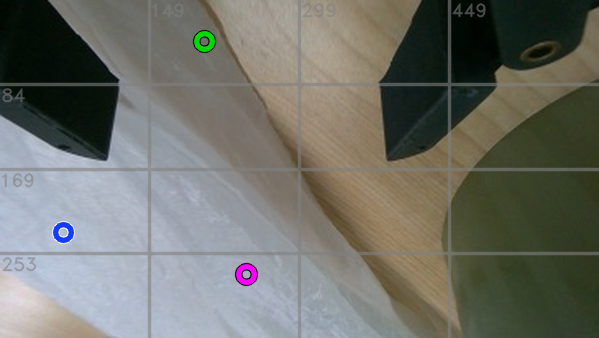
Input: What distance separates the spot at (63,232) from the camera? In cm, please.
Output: 19.7
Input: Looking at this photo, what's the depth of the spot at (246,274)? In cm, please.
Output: 21.2
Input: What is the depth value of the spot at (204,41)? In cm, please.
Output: 13.1
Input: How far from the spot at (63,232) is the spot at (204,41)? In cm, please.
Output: 14.6
